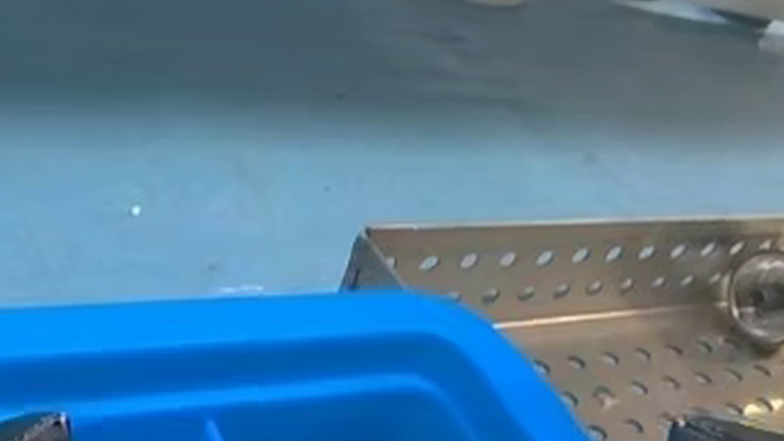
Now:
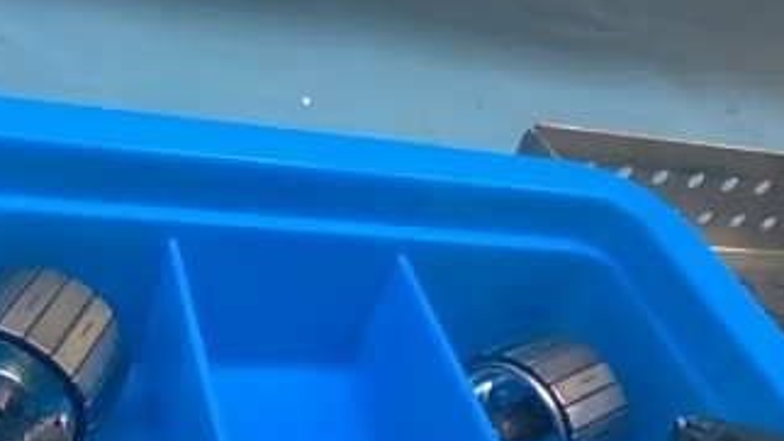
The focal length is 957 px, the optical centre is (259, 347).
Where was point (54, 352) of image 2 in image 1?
out of view
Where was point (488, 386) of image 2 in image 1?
out of view
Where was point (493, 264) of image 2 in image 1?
[312, 417]
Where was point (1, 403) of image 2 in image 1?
out of view
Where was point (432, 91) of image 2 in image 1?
[272, 180]
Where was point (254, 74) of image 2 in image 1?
[77, 187]
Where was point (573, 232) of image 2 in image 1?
[397, 369]
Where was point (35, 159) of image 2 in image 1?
out of view
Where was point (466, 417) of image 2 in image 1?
out of view
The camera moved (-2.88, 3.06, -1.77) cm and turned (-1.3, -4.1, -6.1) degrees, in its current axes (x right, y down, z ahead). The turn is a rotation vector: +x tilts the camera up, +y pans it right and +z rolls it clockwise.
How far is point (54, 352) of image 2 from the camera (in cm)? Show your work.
Match in image 1: out of view, so can't triangulate
Depth ≈ 16.7 cm
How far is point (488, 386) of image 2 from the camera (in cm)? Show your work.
Match in image 1: out of view, so can't triangulate
Depth ≈ 20.3 cm
